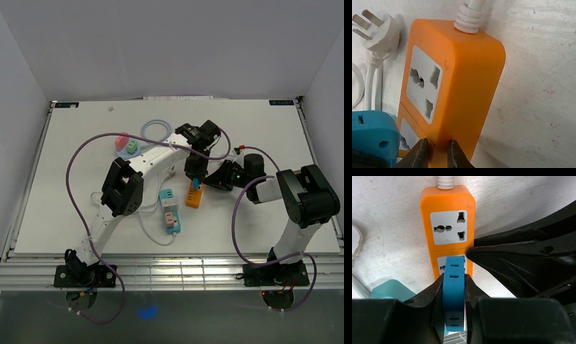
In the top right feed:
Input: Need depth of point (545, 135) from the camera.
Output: About 11.8 centimetres
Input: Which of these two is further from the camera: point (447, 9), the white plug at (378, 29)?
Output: The white plug at (378, 29)
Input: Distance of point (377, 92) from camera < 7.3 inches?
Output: Nope
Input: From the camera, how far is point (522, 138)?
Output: About 12.8 centimetres
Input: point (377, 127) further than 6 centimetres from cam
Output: Yep
